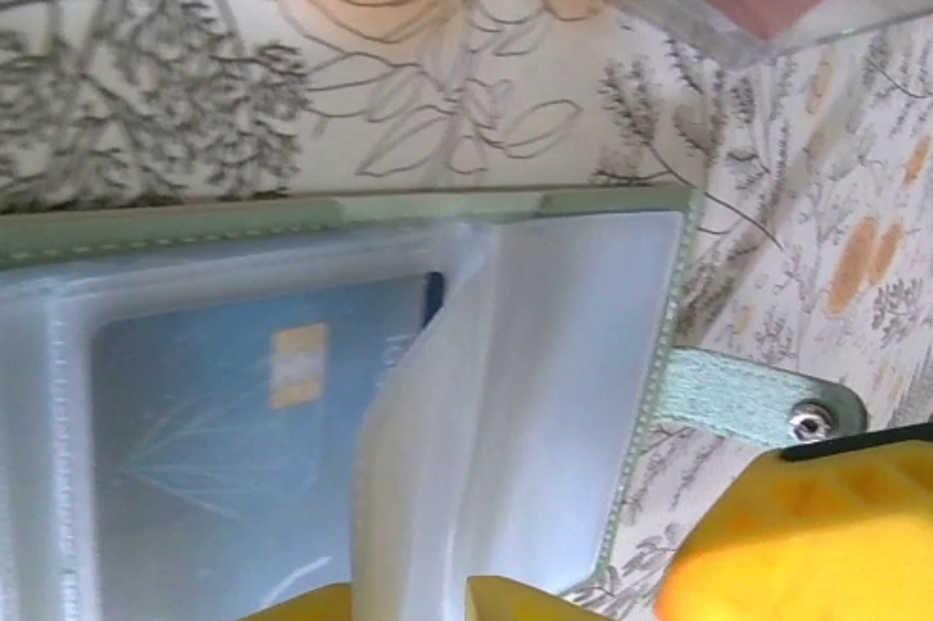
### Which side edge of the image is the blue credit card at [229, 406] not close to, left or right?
right

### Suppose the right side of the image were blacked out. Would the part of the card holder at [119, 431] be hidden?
no

